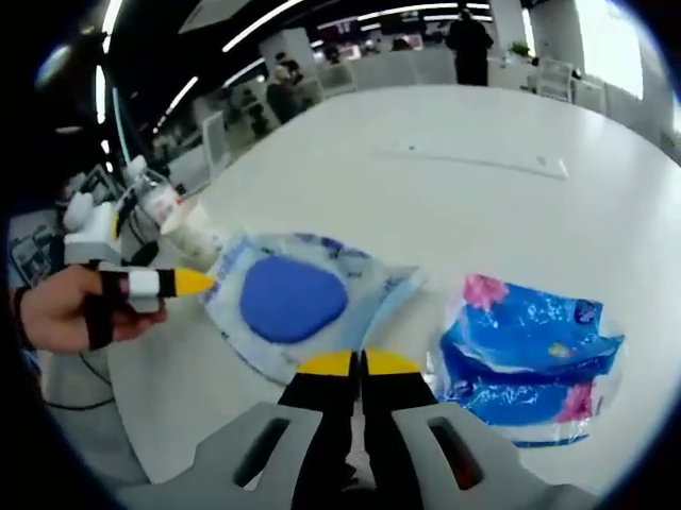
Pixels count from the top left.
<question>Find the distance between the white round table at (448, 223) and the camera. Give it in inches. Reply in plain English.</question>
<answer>Roughly 7.5 inches.</answer>
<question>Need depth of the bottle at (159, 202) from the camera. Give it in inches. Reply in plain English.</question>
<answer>It's 8.2 inches away.</answer>
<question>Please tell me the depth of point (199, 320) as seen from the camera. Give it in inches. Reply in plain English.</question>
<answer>7.8 inches or so.</answer>
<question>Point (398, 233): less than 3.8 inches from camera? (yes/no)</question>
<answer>no</answer>
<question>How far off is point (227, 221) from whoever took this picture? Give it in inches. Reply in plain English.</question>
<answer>I'd estimate 12.6 inches.</answer>
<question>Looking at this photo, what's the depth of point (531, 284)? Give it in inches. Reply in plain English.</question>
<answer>About 5.0 inches from the camera.</answer>
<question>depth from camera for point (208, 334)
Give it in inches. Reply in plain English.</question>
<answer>Estimated at 7.2 inches.</answer>
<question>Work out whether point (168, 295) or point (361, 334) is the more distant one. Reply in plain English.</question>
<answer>Point (168, 295), I'd say.</answer>
